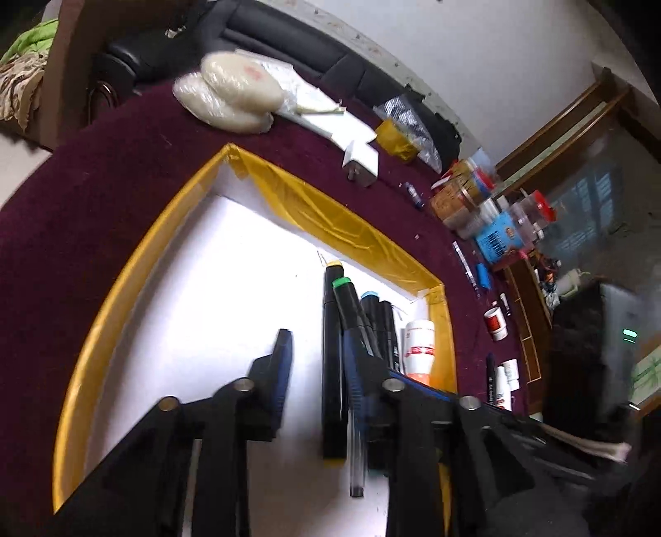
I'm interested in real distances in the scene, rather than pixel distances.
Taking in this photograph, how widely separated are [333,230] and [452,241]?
0.360 m

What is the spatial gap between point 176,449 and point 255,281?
0.117 meters

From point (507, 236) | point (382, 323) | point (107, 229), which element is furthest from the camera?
point (507, 236)

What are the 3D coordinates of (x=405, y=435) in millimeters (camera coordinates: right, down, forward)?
(23, 44, 55)

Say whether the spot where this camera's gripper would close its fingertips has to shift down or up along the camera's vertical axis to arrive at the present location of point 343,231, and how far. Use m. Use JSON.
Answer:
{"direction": "up", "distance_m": 0.066}

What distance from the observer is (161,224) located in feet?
0.316

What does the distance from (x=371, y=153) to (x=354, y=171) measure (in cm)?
5.6

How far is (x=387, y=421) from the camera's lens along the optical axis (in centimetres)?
6.4

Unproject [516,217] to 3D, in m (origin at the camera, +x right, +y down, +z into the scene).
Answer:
(0.442, -0.122, 0.430)

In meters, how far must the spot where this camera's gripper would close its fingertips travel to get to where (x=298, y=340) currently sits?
0.030

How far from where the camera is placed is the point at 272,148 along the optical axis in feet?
0.801

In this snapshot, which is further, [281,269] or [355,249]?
[355,249]

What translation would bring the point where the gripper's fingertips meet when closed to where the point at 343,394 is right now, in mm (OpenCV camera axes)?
(16, 37, 7)

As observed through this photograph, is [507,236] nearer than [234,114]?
No

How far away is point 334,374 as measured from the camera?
0.467 ft

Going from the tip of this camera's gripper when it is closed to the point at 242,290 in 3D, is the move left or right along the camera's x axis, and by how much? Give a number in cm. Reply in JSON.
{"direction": "left", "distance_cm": 4.6}

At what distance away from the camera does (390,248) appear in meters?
0.208

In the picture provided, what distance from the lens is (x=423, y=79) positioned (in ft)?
3.795

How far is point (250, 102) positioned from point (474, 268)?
50.3cm

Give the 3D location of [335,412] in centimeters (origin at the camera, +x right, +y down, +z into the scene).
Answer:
(1.0, 8.0, 13.0)

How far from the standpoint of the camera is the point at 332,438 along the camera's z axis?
0.122 meters

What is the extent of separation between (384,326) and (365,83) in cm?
138.3

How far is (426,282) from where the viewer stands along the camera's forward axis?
0.230 metres

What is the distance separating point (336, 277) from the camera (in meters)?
0.182

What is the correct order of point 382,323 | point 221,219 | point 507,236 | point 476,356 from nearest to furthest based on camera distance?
point 221,219 → point 382,323 → point 476,356 → point 507,236

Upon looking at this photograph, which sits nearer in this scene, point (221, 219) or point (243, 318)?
point (243, 318)

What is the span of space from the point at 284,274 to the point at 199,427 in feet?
0.405
